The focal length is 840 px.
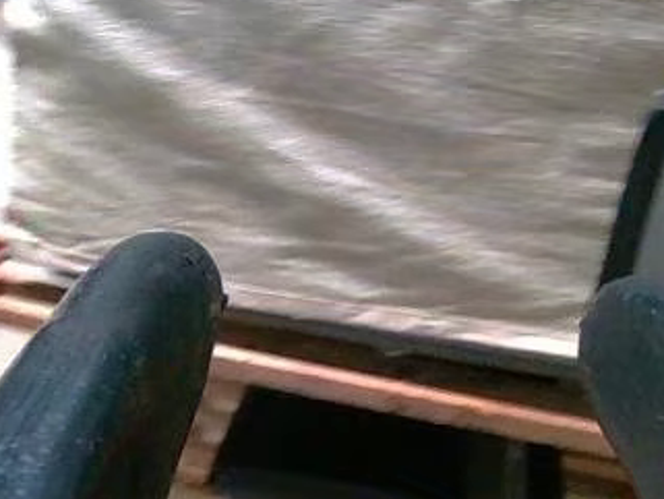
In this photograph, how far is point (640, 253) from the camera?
393 millimetres

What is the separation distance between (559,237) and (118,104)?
224 millimetres

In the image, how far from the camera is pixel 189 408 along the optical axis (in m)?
0.096

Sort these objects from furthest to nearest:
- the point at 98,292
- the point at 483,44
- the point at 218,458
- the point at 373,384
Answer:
the point at 218,458 → the point at 373,384 → the point at 483,44 → the point at 98,292

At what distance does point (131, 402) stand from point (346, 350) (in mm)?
381

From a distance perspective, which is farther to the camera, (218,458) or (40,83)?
(218,458)

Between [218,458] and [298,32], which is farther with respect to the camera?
[218,458]

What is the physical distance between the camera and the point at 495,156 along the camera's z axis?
0.381 m

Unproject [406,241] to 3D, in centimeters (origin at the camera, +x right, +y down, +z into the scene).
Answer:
(3.6, -0.4, 40.6)

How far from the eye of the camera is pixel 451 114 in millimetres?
377

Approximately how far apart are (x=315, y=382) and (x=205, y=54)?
173mm

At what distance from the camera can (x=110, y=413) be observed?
6.6 centimetres

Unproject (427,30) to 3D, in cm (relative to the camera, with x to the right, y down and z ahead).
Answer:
(4.2, -9.6, 36.3)

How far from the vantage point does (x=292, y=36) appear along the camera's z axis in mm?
378

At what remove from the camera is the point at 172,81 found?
401 mm

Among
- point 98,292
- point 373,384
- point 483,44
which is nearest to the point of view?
point 98,292

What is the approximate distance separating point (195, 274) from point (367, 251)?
12.46 inches

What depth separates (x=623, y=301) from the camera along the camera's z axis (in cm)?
9.2

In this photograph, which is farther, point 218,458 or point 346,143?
point 218,458

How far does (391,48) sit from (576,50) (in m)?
0.079

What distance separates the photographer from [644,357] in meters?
0.087

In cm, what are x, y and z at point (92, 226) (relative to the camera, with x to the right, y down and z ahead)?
(-12.5, -1.2, 43.8)
